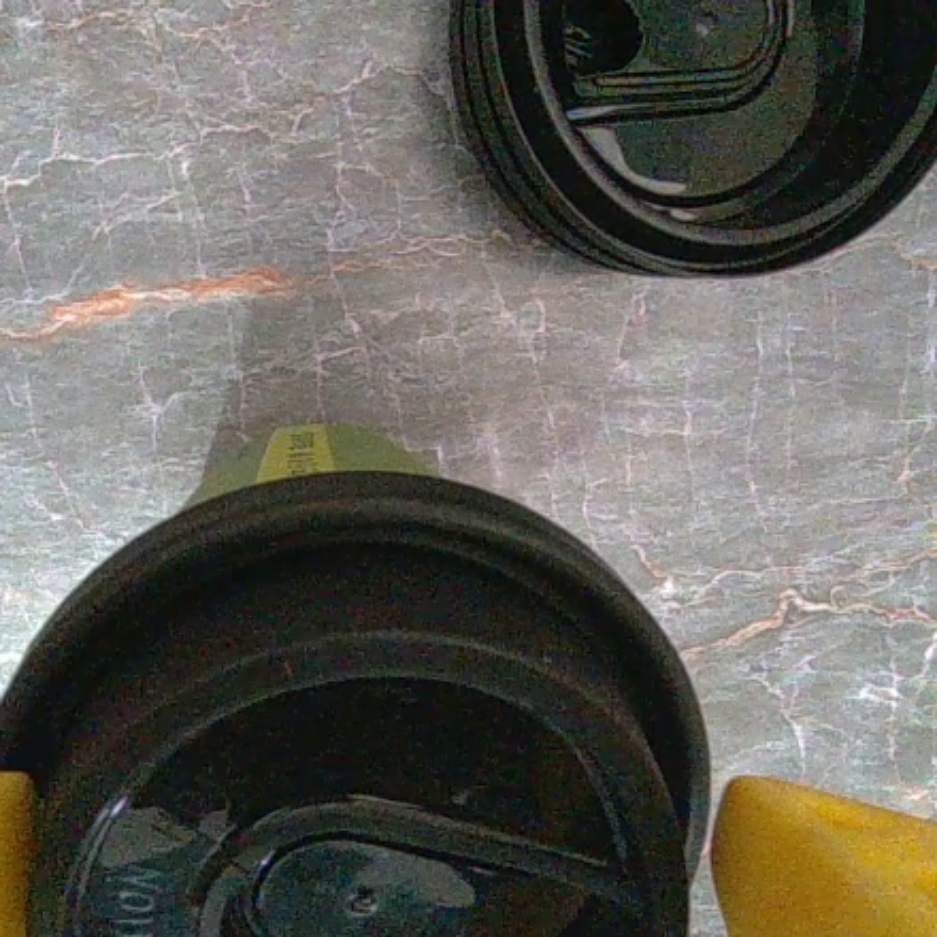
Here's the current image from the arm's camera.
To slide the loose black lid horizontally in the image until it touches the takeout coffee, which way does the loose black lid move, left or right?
Left
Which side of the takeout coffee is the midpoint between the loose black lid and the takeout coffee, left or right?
Right
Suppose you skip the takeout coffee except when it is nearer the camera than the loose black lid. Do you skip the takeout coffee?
No
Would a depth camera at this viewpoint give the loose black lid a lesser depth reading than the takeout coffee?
No
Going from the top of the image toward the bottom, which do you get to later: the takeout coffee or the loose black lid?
The takeout coffee
